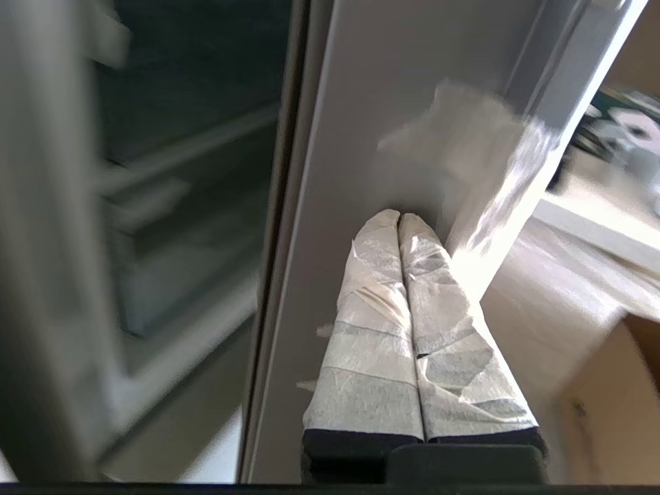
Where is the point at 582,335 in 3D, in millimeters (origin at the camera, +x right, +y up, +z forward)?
(947, -331, 1637)

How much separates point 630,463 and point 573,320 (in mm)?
751

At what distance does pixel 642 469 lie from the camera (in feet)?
3.228

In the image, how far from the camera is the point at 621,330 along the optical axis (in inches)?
44.81

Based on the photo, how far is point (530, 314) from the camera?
1.704 meters

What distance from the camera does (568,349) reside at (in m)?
1.584

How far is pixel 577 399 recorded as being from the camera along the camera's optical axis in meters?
1.284

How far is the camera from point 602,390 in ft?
3.883

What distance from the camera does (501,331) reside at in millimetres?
1611

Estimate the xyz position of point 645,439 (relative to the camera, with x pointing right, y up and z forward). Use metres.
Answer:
(0.729, -0.445, 0.992)

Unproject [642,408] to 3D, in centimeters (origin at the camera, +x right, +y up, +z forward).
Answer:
(74.1, -38.2, 102.2)

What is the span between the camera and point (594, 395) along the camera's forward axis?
47.78 inches

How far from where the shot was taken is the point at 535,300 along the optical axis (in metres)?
1.771
